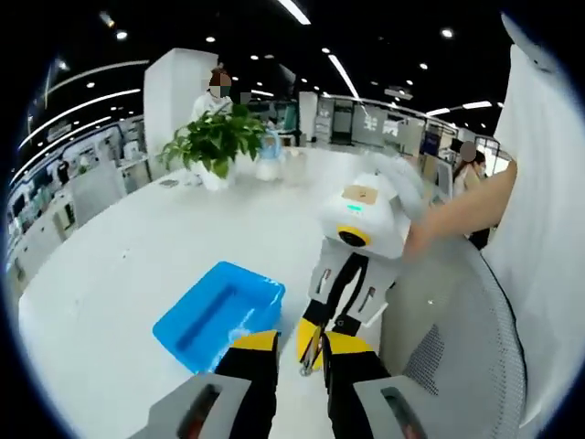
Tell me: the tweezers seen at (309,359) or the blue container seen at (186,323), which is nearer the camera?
tweezers
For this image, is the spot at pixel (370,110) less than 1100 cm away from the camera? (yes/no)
Yes
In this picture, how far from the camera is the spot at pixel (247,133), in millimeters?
573
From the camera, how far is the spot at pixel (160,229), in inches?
17.7
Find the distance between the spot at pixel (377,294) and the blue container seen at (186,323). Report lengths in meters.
0.259
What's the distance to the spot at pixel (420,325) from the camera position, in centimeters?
25.6
